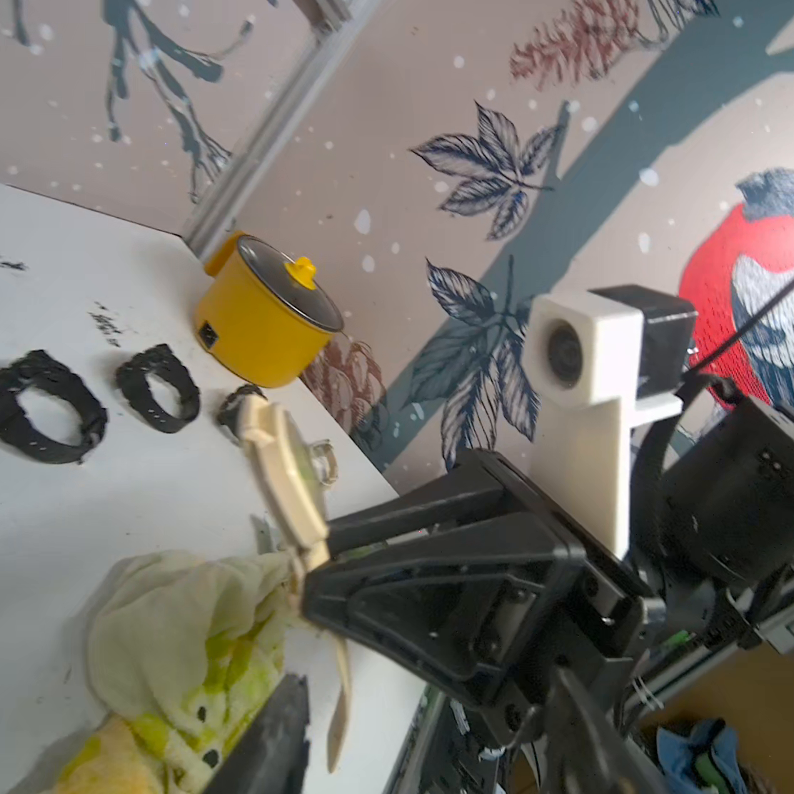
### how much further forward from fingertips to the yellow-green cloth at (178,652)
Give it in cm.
About 13.2 centimetres along the axis.

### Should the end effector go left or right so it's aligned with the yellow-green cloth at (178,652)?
Hmm, left.

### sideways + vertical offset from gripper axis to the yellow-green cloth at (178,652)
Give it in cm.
Move the gripper 14.4 centimetres left and 15.5 centimetres down.

